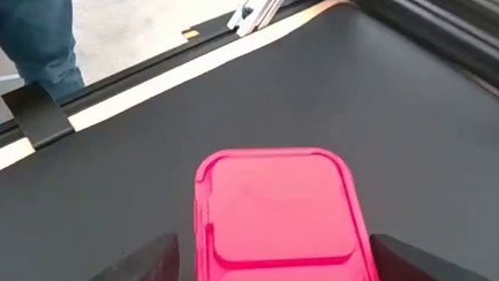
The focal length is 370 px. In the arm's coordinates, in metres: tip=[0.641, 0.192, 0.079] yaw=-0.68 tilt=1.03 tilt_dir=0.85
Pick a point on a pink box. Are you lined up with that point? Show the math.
Pink box: at (288, 260)
Going straight down, the gripper lands at: (274, 250)
Offset right in the picture ≈ 0.002 m
Offset up in the picture ≈ -0.010 m
Picture right, in the arm's axes = (cos(yaw), sin(yaw)) = (cos(-0.68), sin(-0.68)) = (0.778, -0.629)
Picture up, in the arm's axes = (-sin(yaw), cos(yaw)) = (0.629, 0.778)
Move = offset right × picture right + offset up × picture up = 0.002 × (0.778, -0.629) + (-0.010) × (0.629, 0.778) = (-0.005, -0.009) m
New position = tip + move = (0.641, 0.192) + (-0.005, -0.009) = (0.636, 0.183) m
Length of the move = √((-0.005)² + (-0.009)²) = 0.010 m
Lined up (within 0.02 m)? 0.010 < 0.02, so yes
